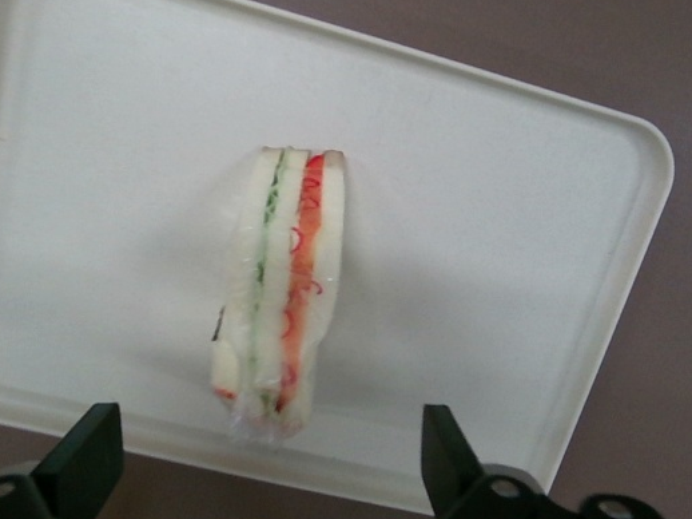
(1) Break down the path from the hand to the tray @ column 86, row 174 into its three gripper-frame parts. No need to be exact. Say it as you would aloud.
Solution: Left: eleven centimetres, up: seven centimetres, forward: fourteen centimetres
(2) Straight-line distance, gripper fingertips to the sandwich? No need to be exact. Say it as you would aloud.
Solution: Seven centimetres
